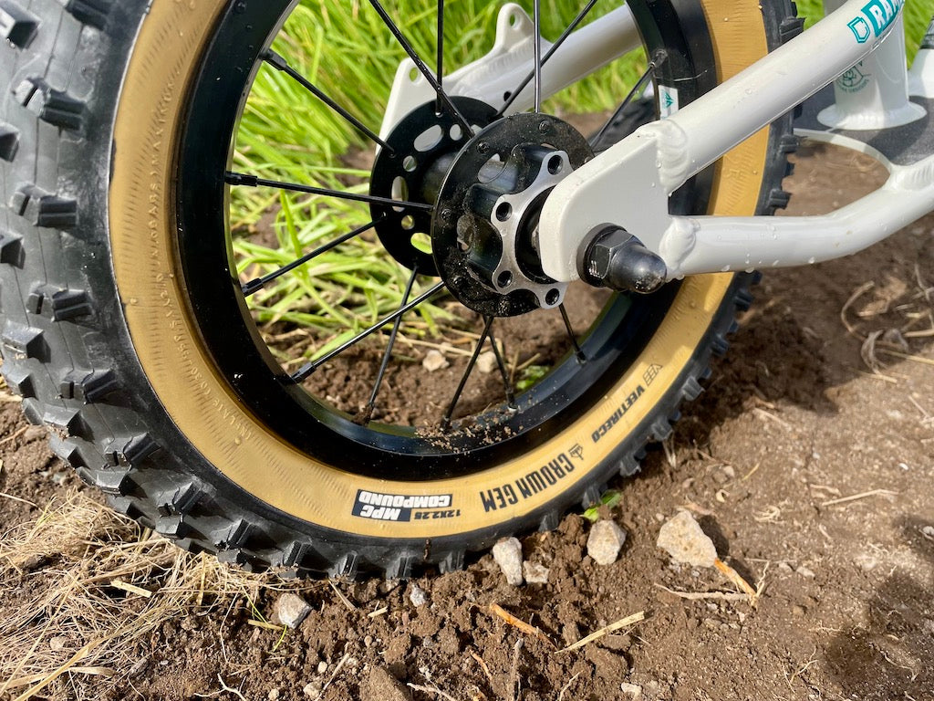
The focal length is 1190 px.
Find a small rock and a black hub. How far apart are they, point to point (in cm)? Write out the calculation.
Small rock: pixel (687, 541), depth ≈ 49.7 cm
Black hub: pixel (503, 213), depth ≈ 41.4 cm
Difference in the image plane ≈ 15.0 cm
Depth difference = 49.7 - 41.4 = 8.3 cm
Distance = √(difference in the image plane² + depth difference²) = √(15.0² + 8.3²) = 17.1 cm
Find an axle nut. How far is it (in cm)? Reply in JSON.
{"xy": [622, 264], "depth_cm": 39.7}
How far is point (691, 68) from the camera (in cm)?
45.9
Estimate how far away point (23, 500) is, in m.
0.497
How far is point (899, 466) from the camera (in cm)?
55.1
